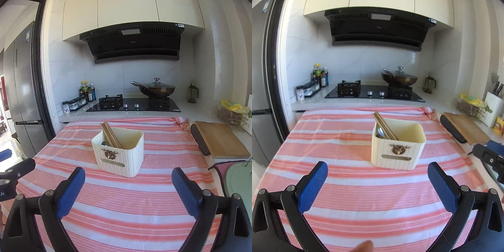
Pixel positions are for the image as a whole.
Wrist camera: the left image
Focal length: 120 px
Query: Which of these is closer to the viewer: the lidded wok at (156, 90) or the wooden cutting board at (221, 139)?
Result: From the camera's viewpoint, the closer of the lidded wok at (156, 90) and the wooden cutting board at (221, 139) is the wooden cutting board.
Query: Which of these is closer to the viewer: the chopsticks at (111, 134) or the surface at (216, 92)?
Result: From the camera's viewpoint, the closer of the chopsticks at (111, 134) and the surface at (216, 92) is the chopsticks at (111, 134).
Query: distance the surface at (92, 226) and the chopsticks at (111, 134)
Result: The straight-line distance between the surface at (92, 226) and the chopsticks at (111, 134) is 33.0 cm.
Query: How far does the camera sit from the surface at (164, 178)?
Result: The surface at (164, 178) appears at a camera distance of 36.7 cm.
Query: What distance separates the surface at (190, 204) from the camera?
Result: The distance between the lens and the surface at (190, 204) is 6.4 cm.
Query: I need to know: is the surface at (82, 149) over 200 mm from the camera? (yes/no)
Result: yes
